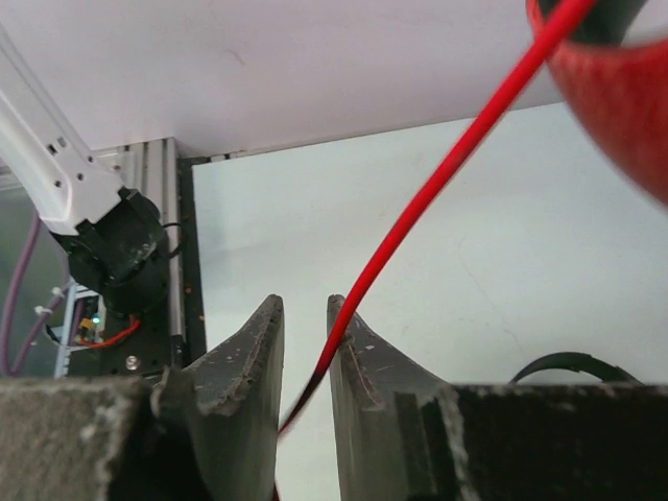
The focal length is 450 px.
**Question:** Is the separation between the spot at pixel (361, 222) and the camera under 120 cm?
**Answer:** Yes.

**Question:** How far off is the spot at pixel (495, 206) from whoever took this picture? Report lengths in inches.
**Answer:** About 23.5 in.

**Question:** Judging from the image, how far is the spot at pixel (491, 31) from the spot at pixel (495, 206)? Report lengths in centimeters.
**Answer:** About 30.3 cm.

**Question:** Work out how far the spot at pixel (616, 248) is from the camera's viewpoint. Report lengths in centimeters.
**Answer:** About 54.6 cm.

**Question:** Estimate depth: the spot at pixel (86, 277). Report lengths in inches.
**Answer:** About 15.9 in.

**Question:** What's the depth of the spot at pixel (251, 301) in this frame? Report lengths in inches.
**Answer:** About 19.7 in.

